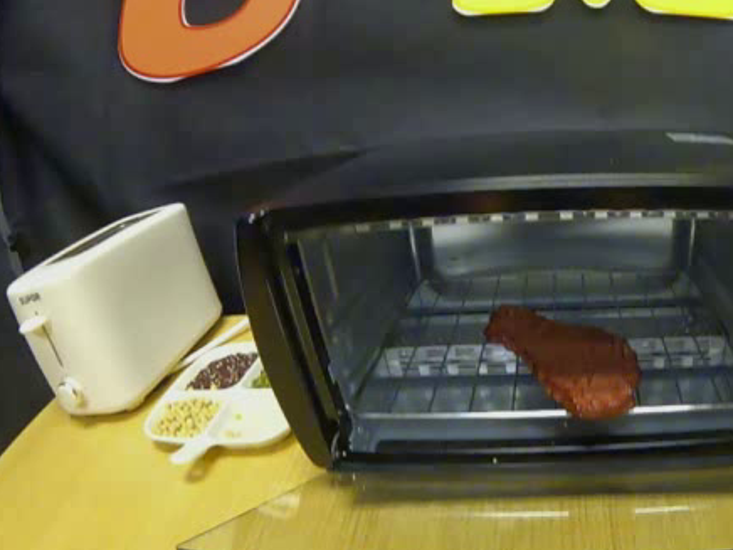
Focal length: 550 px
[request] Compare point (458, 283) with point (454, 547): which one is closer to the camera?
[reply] point (454, 547)
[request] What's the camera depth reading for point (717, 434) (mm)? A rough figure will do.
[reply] 228
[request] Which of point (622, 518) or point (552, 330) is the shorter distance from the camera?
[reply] point (622, 518)
